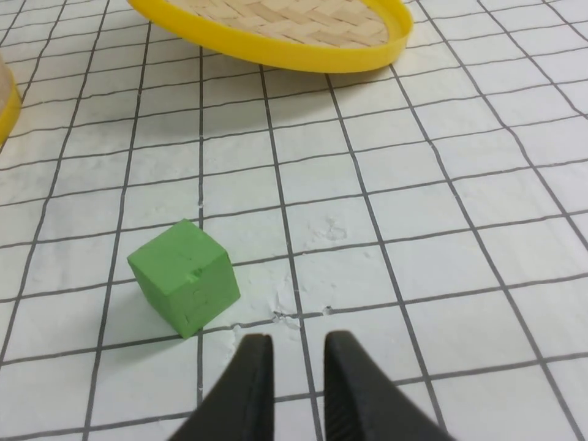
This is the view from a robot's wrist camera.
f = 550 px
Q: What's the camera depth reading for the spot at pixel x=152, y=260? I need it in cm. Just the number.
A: 25
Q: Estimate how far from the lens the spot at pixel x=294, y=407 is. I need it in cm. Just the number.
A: 23
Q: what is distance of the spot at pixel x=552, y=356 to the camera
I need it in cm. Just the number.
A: 24
